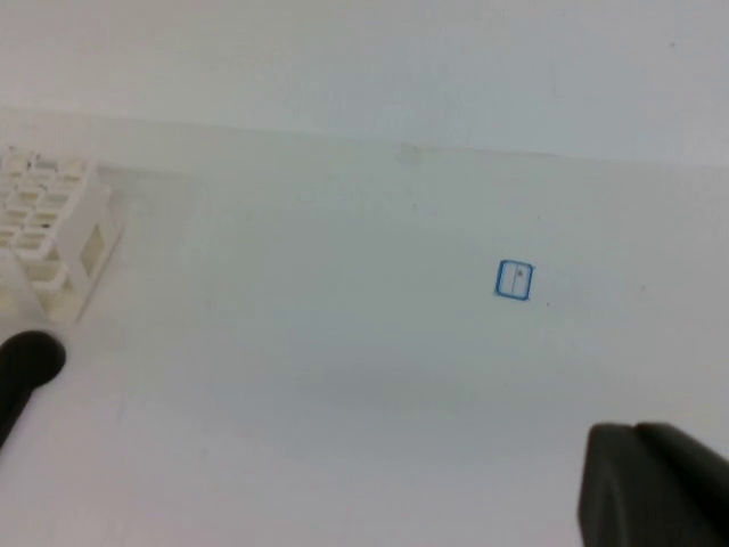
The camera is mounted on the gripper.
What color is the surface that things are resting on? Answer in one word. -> White
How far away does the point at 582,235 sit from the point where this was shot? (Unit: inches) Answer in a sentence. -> From the viewpoint of this photo, the point at 582,235 is 22.4 inches away.
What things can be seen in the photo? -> There is a white rack with rows of openings, a small blue rectangular outline on a pale surface, and dark parts at the lower left and lower right edges.
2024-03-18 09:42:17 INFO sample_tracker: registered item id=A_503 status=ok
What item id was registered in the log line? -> The registered item id is A_503.
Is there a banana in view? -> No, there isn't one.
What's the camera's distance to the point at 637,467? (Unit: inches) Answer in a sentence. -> The point at 637,467 lies at roughly 3.8 inches from the camera.
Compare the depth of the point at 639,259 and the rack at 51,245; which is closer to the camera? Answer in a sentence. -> Comparing the point at 639,259 with the rack at 51,245, the nearer to the camera is the rack at 51,245.
